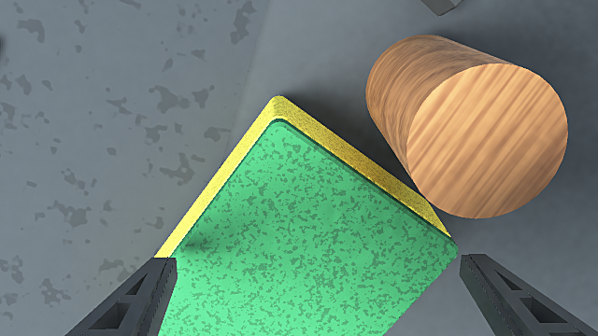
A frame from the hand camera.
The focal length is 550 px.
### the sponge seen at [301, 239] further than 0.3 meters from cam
No

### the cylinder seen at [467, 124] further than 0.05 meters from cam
Yes

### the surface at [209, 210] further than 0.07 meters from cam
Yes

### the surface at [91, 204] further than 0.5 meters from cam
No

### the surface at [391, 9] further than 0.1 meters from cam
Yes

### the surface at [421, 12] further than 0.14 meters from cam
Yes

